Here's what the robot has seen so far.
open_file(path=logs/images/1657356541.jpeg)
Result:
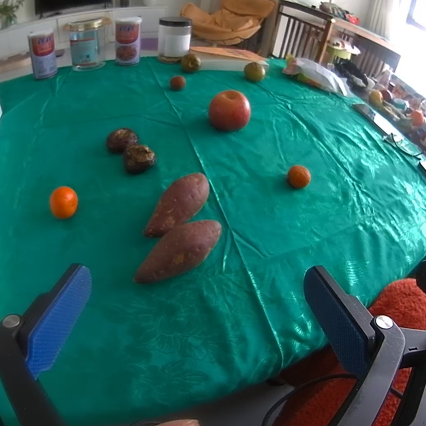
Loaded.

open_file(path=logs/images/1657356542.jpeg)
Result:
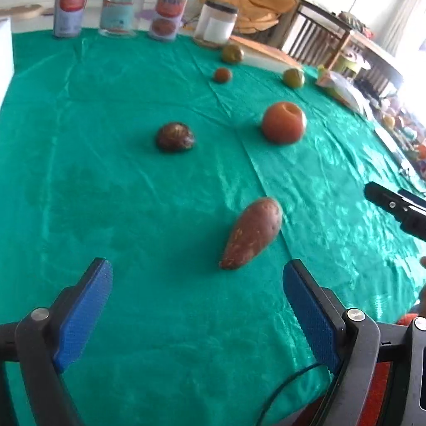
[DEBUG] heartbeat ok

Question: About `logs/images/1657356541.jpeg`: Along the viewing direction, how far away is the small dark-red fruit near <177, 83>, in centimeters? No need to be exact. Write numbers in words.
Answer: Forty-seven centimetres

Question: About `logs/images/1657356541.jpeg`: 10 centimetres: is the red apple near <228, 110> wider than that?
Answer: No

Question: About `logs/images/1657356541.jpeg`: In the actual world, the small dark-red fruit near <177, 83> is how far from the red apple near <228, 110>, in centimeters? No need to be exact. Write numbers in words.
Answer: Seventeen centimetres

